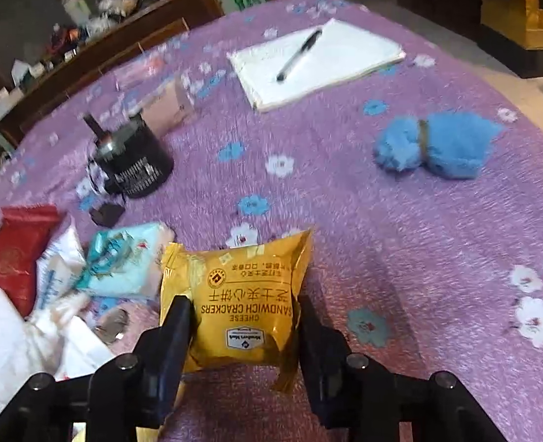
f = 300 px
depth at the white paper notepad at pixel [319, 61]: 29.1 centimeters
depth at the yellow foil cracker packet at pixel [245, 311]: 10.6 centimeters
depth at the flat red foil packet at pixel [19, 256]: 22.4 centimeters
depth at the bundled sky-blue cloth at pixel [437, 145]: 16.3 centimeters
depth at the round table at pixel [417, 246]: 14.7 centimeters
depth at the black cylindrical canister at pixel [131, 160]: 21.9 centimeters
